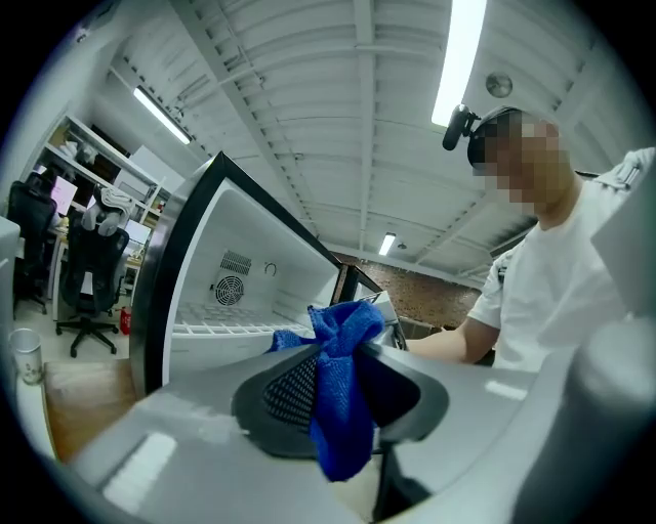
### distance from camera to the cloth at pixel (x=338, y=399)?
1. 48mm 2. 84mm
2

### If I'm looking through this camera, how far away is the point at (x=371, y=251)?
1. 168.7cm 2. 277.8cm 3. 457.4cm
3

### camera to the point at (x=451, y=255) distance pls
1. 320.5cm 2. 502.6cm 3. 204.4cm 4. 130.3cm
1

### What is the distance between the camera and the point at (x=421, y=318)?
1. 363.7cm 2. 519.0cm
1

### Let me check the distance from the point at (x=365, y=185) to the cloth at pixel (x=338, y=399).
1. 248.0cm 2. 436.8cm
1

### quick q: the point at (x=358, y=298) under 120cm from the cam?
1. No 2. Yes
2

